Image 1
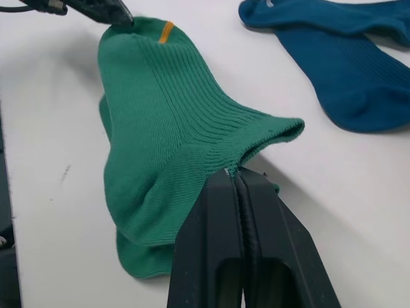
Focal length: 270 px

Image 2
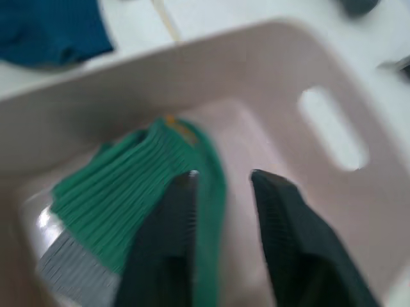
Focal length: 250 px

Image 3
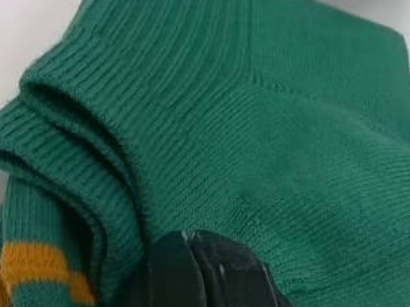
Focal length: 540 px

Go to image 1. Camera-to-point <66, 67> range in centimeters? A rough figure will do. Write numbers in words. Thirty-two centimetres.
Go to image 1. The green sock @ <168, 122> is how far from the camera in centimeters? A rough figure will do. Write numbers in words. Seventeen centimetres.
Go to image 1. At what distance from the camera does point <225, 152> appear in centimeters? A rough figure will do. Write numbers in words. Twelve centimetres.
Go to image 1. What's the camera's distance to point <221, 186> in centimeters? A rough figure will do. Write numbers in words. Eight centimetres.
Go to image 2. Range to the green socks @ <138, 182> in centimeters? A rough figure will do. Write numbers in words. Thirteen centimetres.
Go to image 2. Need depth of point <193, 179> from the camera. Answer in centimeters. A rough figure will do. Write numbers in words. Nine centimetres.
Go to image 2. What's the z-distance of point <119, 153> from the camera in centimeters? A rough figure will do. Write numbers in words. Fourteen centimetres.
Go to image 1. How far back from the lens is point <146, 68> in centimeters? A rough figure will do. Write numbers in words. Twenty-one centimetres.
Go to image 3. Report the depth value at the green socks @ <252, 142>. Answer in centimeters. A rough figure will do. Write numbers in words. Eleven centimetres.
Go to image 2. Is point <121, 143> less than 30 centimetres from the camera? Yes.
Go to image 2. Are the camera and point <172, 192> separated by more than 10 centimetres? No.
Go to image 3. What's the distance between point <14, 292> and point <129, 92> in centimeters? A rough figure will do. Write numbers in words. Four centimetres.
